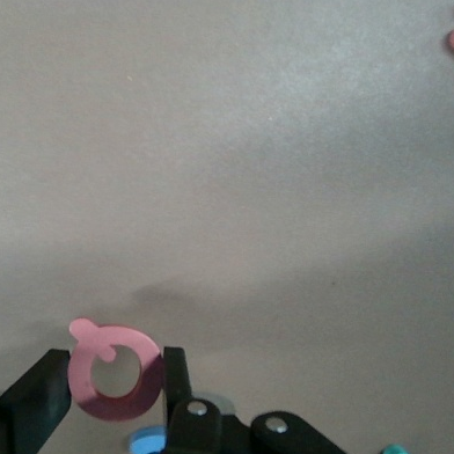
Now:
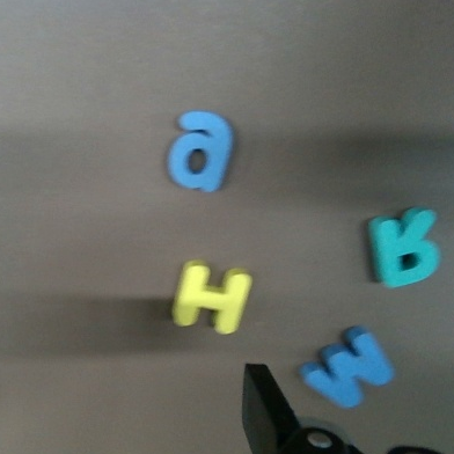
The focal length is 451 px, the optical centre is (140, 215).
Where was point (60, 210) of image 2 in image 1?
out of view
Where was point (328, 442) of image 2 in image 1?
on the gripper
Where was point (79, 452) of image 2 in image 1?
out of view
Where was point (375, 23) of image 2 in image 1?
[275, 303]
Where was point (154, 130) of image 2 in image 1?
out of view
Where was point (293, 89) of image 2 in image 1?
[225, 381]
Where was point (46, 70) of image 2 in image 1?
out of view
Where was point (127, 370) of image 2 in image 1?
out of view
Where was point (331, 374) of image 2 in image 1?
out of view
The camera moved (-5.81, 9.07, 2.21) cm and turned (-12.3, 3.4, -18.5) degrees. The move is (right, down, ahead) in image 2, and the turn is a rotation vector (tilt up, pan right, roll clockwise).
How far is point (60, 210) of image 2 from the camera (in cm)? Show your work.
In image 1: out of view, so can't triangulate
Depth by eye ≈ 20.6 cm
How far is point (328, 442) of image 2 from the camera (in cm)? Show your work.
In image 1: it moves with the camera, so can't triangulate
Depth by eye ≈ 10.3 cm
